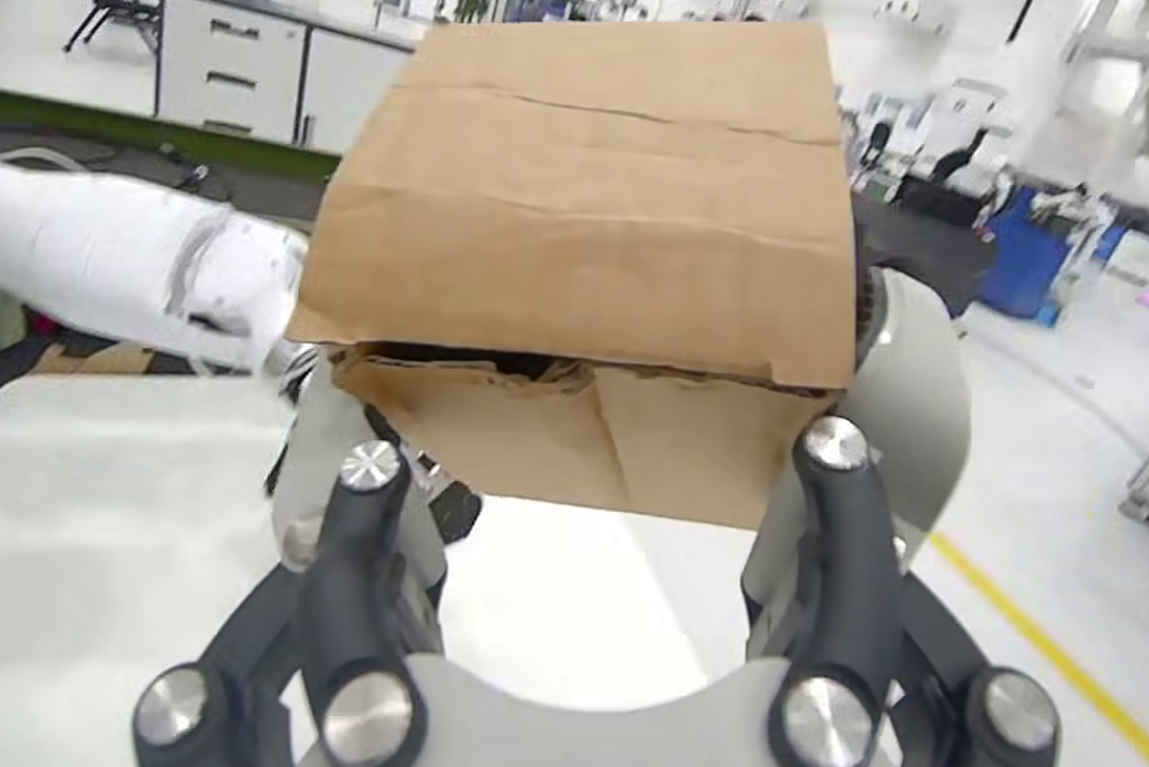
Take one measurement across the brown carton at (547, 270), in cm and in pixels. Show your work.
True size ≈ 7.5 cm
Edges: (308, 265), (852, 277)
Size in pixels = sqrt((852 - 308)^2 + (277 - 265)^2) = 544 px
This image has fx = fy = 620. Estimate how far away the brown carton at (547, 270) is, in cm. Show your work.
Distance = focal length * true size / size in pixels = 620 * 7.5 / 544 = 8.5 cm
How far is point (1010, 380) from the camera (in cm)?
321.0
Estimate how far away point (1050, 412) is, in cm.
294.2
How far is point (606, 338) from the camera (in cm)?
7.8
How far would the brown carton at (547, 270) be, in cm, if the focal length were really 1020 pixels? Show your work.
Distance = focal length * true size / size in pixels = 1020 * 7.5 / 544 = 14.1 cm
